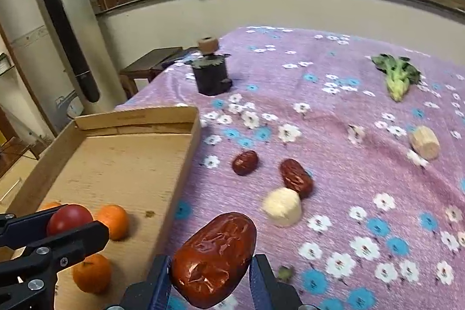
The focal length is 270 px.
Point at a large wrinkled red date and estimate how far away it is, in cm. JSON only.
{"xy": [214, 259], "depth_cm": 10.7}
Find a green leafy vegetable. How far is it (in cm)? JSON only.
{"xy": [396, 76], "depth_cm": 33.4}
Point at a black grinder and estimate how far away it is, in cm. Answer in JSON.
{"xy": [212, 74], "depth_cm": 39.0}
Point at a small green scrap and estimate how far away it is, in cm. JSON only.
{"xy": [285, 274], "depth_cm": 19.9}
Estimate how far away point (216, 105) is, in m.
0.370
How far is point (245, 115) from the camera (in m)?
0.338
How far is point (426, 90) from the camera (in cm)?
33.3
